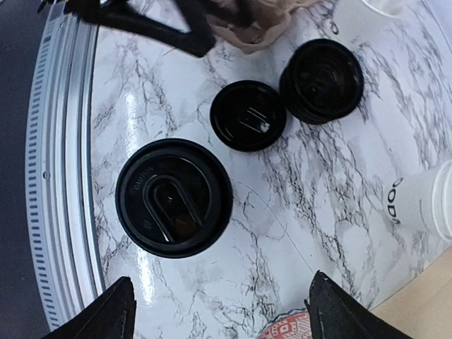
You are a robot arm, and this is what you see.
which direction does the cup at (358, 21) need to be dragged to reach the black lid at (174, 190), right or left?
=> left
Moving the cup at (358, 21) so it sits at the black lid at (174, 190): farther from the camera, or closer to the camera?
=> closer
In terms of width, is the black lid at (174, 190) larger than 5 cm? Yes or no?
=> yes
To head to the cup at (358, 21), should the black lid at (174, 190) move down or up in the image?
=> up
